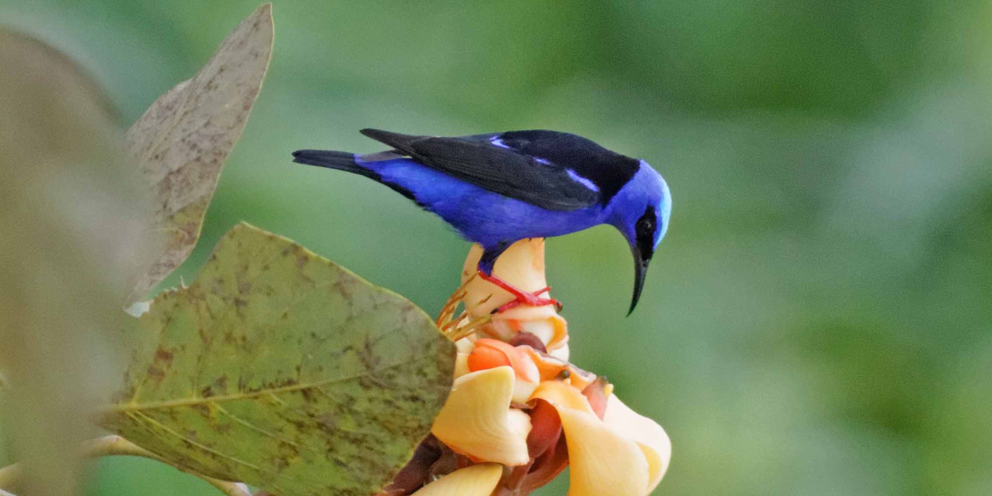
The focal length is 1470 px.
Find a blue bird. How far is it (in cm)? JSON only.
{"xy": [519, 188], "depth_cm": 35.9}
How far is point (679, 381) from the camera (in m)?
0.45
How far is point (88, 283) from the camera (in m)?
0.18
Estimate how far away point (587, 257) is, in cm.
47.1
